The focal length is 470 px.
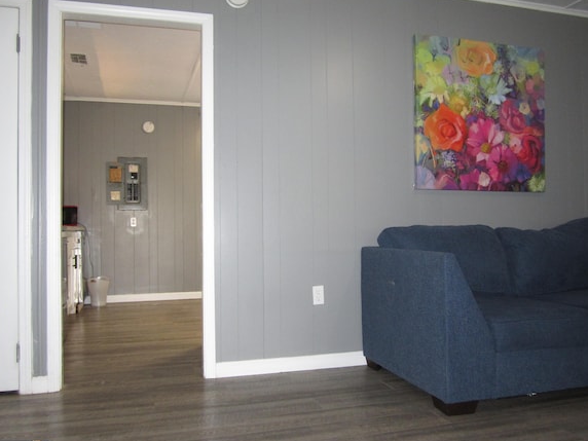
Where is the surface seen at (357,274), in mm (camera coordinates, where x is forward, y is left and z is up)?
(2933, -397, -341)

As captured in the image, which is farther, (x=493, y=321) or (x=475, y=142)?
(x=475, y=142)

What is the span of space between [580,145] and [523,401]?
2098 mm

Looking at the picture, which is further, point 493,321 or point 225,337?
point 225,337

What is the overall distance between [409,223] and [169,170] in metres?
3.91

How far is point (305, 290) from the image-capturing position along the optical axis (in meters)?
2.86

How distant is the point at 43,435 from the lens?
196 cm

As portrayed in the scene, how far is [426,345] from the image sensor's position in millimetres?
2156

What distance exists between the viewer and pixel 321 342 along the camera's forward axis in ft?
9.42

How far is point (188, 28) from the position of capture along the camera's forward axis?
278 cm

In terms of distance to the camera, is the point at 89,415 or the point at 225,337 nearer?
the point at 89,415

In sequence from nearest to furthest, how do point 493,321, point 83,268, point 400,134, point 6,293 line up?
point 493,321 → point 6,293 → point 400,134 → point 83,268

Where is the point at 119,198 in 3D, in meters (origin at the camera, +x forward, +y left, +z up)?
(5.90, 2.17, 0.27)

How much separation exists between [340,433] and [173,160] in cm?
483

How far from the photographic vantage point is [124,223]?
5924 millimetres

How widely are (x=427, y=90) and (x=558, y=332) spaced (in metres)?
1.68

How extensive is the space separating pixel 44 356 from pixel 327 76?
7.43ft

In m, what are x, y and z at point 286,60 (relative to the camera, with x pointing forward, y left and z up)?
(2.86, 0.05, 0.98)

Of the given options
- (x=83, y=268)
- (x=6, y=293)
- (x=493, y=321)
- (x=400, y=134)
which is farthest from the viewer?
(x=83, y=268)

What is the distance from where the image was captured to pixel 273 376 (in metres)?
2.72

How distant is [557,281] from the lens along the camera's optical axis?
2796 mm

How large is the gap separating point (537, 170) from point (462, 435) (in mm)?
2116

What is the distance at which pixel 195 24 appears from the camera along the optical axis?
2.73 metres
